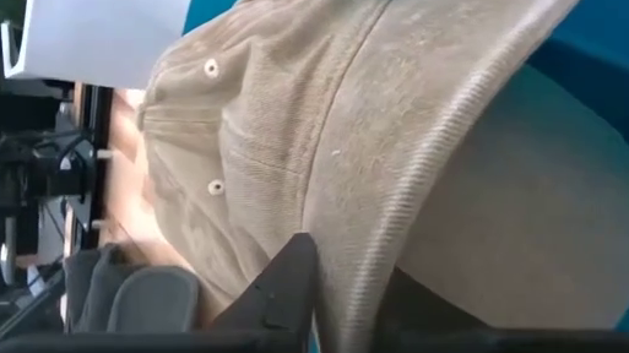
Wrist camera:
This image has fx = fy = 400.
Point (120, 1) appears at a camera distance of 0.263 metres.
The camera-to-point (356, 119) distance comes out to 0.103 metres.
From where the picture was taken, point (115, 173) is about 0.508 metres away.
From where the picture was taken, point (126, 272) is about 0.419 metres away.
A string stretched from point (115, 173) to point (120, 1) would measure 0.301 metres.
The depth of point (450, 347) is 0.051 metres.
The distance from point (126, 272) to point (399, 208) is 0.422 metres.
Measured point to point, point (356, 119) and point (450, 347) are 0.064 metres apart.
